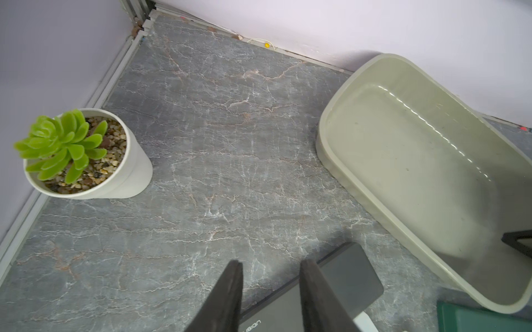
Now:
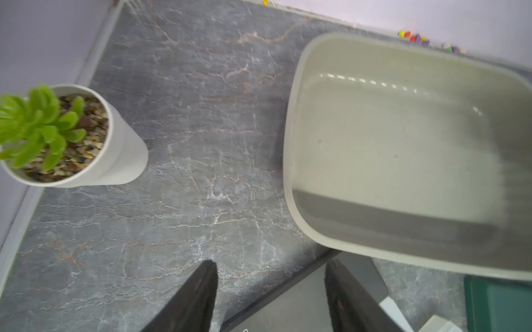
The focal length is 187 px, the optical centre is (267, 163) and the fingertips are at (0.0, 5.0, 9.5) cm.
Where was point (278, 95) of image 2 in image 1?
[274, 125]
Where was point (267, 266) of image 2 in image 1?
[257, 283]
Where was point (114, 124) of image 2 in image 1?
[130, 144]
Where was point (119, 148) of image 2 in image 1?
[132, 165]
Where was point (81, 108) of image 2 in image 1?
[104, 130]
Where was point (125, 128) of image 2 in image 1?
[137, 147]
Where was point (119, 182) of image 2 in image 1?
[123, 196]
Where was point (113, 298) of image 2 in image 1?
[105, 310]
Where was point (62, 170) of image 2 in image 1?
[78, 183]
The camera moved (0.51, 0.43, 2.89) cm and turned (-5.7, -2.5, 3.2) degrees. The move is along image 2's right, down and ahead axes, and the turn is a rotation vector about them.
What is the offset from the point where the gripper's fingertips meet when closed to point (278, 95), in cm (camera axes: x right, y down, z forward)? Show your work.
In image 1: (274, 125)
Lens distortion: small
With the camera's turn undone = (274, 125) rotated by (5.7, 2.5, -3.2) degrees = (280, 104)
Parallax in y = 104 - 95 = 9 px, too small to triangulate
Depth ≈ 29.4 cm
Right of the camera ≈ 1.6 cm
Down from the camera ≈ -10.1 cm
From the fingertips = (right, down, depth) - fingertips = (1.6, -10.1, 29.4) - (0.0, 5.0, 9.5) = (1.6, -15.1, 19.9) cm
Would closing now pinch that exact spot? no
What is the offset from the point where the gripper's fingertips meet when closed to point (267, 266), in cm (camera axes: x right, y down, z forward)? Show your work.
In image 1: (257, 283)
Lens distortion: small
With the camera's turn undone = (257, 283) rotated by (5.7, 2.5, -3.2) degrees = (271, 258)
Parallax in y = 258 - 266 = -8 px, too small to triangulate
Depth ≈ 24.0 cm
Right of the camera ≈ -0.1 cm
Down from the camera ≈ 12.4 cm
From the fingertips = (right, down, depth) - fingertips = (-0.1, 12.4, 24.0) - (0.0, 5.0, 9.5) = (-0.1, 7.4, 14.5) cm
Would closing now pinch that exact spot? no
